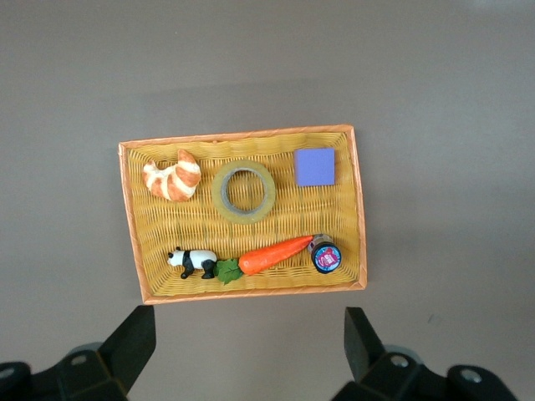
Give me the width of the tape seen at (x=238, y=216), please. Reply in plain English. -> About 10.9cm across.
